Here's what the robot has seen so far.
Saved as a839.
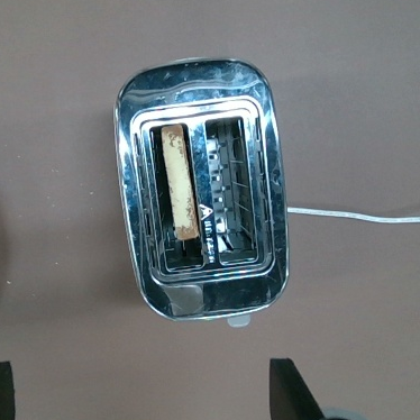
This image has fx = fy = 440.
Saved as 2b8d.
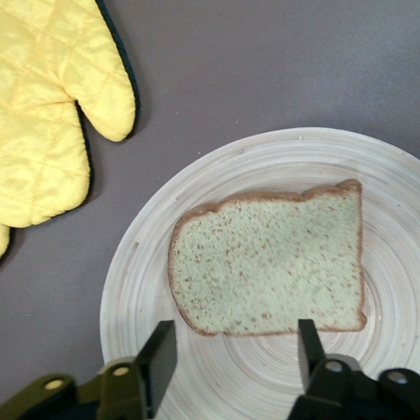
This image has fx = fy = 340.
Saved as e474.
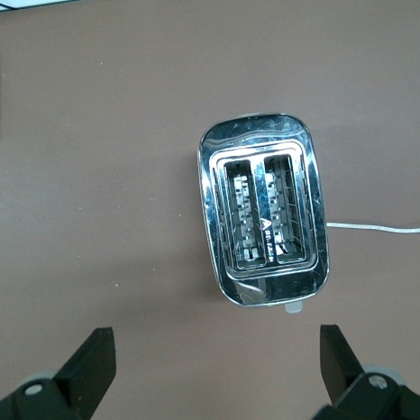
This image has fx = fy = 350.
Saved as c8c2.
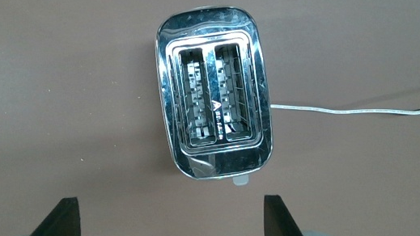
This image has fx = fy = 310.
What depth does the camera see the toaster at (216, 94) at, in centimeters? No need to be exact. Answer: Close to 45 centimetres.
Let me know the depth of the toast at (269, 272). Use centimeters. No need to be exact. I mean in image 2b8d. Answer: I'd estimate 26 centimetres.
